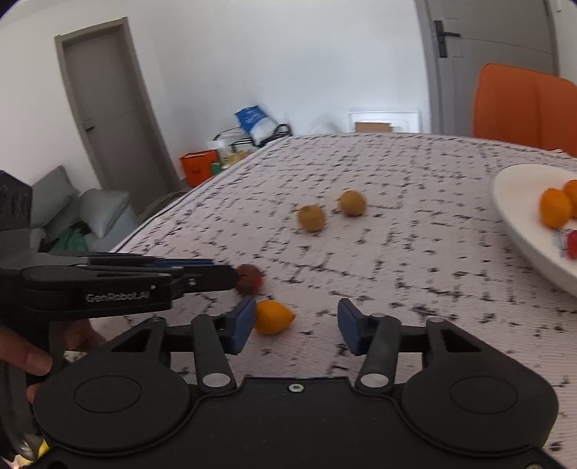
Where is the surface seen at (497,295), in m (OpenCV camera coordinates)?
(0.144, 0.041, 0.150)

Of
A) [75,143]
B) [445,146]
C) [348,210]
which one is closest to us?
[348,210]

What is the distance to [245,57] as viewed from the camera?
1.688 meters

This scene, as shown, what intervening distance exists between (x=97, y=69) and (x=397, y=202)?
9.310 feet

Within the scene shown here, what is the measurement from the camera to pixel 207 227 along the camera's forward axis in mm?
312

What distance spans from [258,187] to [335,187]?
11.8cm

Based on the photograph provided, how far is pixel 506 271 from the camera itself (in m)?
0.163

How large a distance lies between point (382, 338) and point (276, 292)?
137 millimetres

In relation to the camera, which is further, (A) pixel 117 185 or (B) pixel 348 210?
(A) pixel 117 185

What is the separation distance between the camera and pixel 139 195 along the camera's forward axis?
237.7 centimetres

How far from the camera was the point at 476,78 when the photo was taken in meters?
1.075

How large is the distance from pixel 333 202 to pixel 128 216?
1.517 metres

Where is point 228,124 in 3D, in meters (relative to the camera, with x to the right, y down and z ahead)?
(-0.590, -0.989, 2.141)

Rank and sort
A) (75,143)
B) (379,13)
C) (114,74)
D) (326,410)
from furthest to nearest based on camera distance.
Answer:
(114,74)
(75,143)
(379,13)
(326,410)

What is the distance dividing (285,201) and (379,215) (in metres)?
0.111

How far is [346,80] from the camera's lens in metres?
1.501

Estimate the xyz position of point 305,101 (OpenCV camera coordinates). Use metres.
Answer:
(0.069, -0.960, 1.728)

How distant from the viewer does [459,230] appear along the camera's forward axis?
214mm

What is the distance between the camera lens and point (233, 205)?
0.336 meters

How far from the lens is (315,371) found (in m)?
0.146

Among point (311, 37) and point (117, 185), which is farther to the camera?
point (117, 185)

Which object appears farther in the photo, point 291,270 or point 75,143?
point 75,143

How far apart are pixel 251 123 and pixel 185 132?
1045 millimetres
